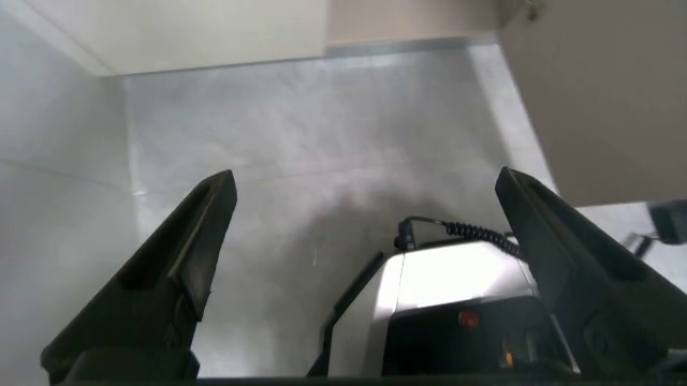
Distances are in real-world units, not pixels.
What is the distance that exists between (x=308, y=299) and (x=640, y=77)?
0.670 meters

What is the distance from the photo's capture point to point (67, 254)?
1.907ft

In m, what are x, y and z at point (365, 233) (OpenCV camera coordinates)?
(0.052, 0.080, 0.780)

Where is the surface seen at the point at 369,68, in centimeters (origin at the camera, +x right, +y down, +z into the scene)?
(6.5, -30.1, 81.5)

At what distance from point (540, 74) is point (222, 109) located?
627 mm

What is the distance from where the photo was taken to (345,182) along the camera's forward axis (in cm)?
78.4

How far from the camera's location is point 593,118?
52.9 cm

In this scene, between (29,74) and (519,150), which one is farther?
(519,150)

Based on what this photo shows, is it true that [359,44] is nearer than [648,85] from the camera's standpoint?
No

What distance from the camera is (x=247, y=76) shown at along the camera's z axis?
0.777 metres

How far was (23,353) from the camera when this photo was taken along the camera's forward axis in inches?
18.70

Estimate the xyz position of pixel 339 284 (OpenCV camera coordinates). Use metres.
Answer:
(-0.005, 0.189, 0.760)

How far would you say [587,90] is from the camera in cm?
52.7

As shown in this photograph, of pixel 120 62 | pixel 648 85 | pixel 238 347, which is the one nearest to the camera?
pixel 648 85

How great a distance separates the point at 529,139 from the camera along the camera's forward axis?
837 mm

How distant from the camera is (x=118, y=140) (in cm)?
72.8

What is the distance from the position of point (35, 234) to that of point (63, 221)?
0.207ft

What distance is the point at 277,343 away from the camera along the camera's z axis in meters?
0.743

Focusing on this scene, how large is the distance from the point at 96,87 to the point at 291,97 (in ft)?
1.286

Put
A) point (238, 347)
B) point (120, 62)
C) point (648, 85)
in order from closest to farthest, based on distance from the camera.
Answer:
point (648, 85), point (120, 62), point (238, 347)

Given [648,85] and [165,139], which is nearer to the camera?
[648,85]

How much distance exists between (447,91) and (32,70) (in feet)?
2.590

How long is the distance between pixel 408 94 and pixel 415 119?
6.1 cm
